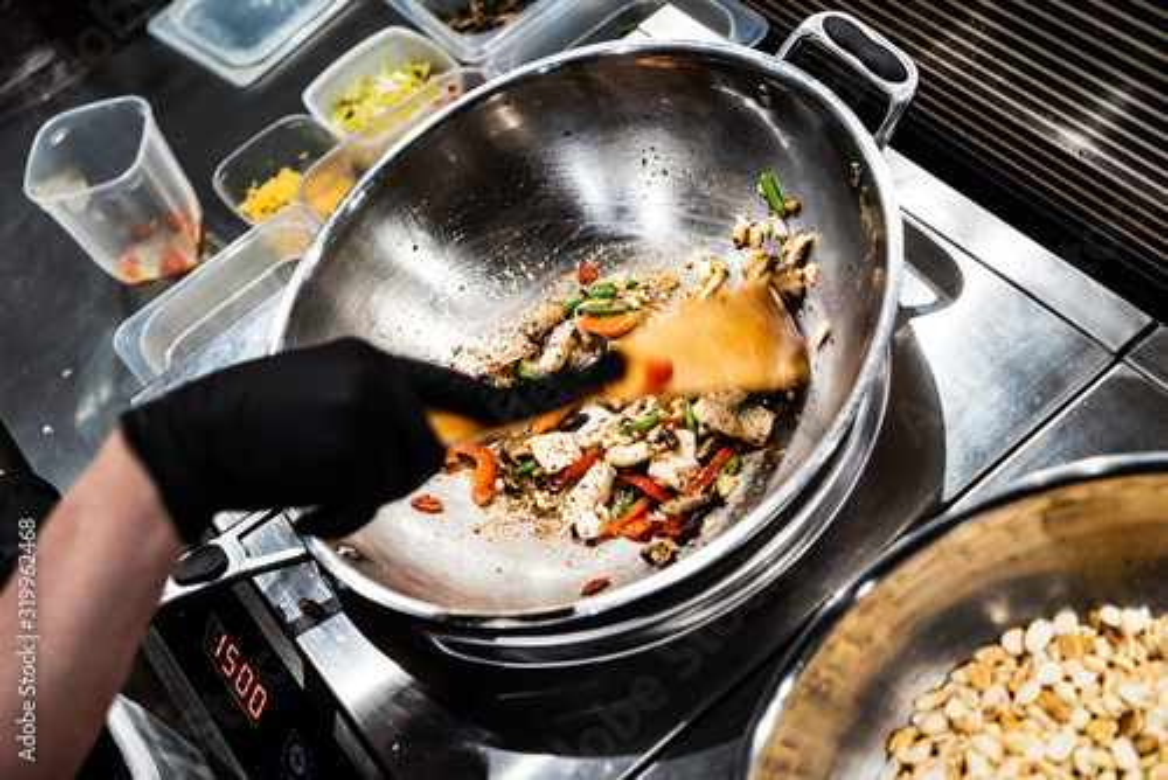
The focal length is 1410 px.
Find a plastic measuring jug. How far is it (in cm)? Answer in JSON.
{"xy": [115, 190], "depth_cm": 100.8}
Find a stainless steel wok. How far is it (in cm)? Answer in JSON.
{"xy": [622, 216], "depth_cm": 85.4}
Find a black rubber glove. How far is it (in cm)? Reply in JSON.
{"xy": [318, 433], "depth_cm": 61.9}
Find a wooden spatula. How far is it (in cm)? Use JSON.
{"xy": [690, 353], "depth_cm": 75.2}
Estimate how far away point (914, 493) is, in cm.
71.1
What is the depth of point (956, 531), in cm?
62.2
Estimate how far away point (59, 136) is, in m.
1.058
